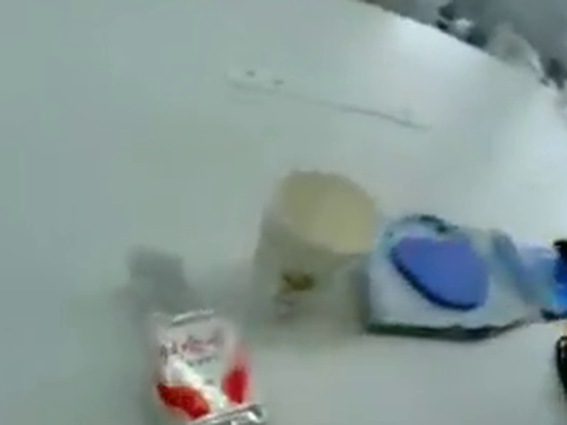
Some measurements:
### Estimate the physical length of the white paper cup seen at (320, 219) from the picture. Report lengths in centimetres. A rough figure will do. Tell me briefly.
9 centimeters, roughly.

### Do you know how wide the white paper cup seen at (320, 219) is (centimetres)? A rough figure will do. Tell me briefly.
6 centimeters or so.

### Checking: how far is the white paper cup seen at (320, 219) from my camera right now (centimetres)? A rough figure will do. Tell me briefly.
It's roughly 25 centimeters from the lens.

